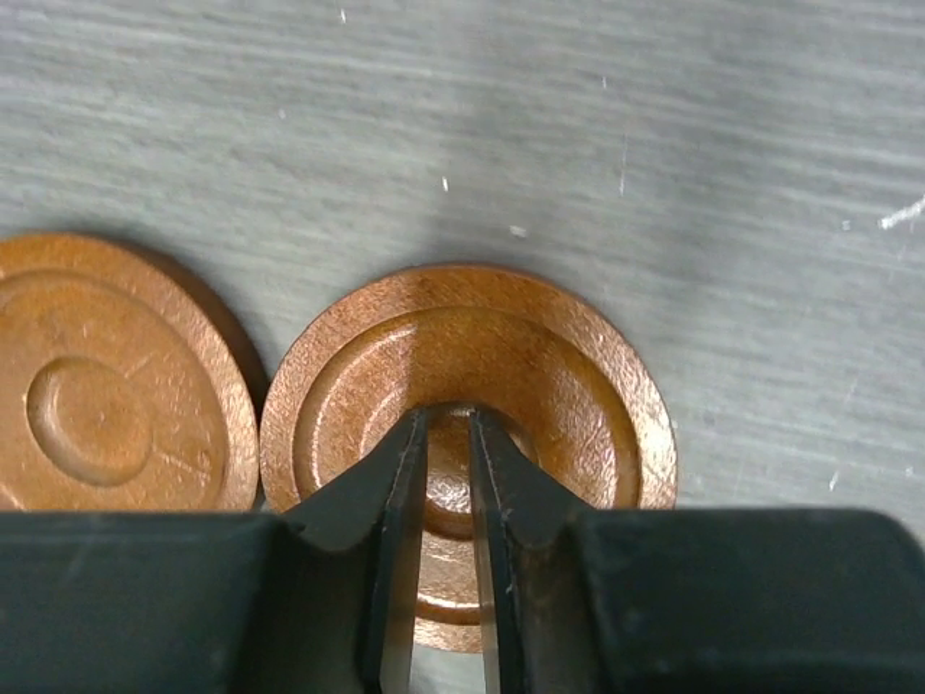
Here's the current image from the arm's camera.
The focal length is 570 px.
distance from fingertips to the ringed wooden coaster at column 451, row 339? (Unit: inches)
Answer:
0.9
